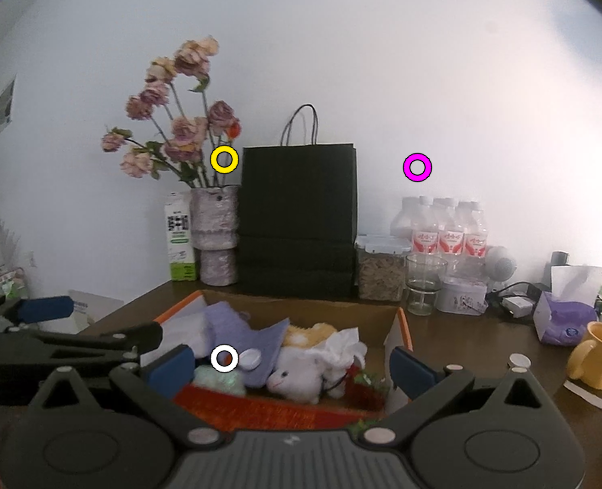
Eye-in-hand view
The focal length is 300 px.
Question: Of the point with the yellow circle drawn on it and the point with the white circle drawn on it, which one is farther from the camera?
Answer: The point with the yellow circle drawn on it is the farther one.

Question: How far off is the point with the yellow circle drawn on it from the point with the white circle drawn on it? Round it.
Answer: Roughly 54 centimeters in a straight line.

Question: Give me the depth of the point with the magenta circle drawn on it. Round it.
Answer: Depth: 65 centimeters.

